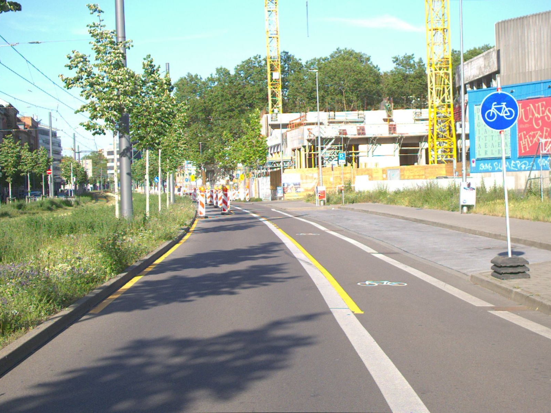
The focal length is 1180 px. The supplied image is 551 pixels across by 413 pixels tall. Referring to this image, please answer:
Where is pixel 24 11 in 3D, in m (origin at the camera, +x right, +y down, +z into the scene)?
(-3.02, -2.34, 14.22)

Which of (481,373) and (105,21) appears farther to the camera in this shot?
(105,21)

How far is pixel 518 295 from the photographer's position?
53.6 feet

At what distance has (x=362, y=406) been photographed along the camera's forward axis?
8.14 metres

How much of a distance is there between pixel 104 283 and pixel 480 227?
1984cm

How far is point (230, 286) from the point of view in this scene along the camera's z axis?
696 inches

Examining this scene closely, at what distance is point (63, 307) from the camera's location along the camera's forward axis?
44.4 feet

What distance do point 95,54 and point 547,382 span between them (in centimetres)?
2354

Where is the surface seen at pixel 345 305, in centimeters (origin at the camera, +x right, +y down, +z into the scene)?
(89, 125, 1502)

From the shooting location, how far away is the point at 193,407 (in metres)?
8.11

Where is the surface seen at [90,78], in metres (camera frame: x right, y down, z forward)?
(-5.01, -3.43, 31.87)

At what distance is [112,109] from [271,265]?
409 inches

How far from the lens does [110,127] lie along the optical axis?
103 feet

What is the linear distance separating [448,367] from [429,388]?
1.11 meters

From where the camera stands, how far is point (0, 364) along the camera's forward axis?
30.9 ft

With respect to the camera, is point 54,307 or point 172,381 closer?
point 172,381

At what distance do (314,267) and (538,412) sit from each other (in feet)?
45.2

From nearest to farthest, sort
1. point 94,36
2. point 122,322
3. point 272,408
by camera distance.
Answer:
point 272,408
point 122,322
point 94,36

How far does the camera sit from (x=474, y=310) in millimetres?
14454

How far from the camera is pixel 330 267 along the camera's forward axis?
21.6 metres

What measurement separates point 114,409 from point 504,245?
66.2 ft

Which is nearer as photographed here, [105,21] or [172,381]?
[172,381]

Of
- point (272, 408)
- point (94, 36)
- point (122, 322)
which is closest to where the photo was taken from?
point (272, 408)
